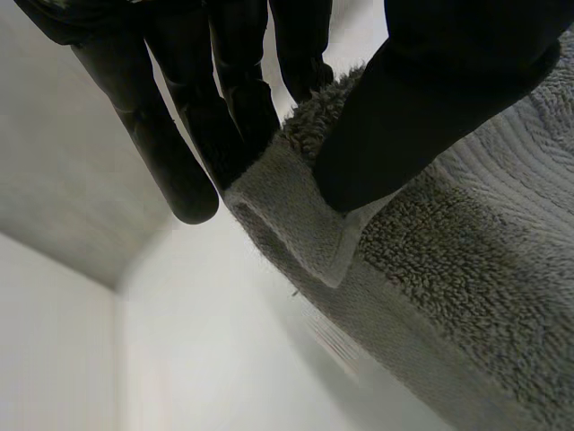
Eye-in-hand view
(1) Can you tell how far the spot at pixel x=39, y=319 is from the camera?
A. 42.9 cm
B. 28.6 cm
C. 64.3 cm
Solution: A
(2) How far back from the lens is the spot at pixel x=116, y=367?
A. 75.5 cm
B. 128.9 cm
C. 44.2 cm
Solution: C
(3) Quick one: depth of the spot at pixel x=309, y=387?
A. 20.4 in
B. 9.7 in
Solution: B
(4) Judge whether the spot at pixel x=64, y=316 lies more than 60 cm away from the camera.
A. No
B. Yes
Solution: A
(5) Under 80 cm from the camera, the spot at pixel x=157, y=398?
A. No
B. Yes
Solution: B
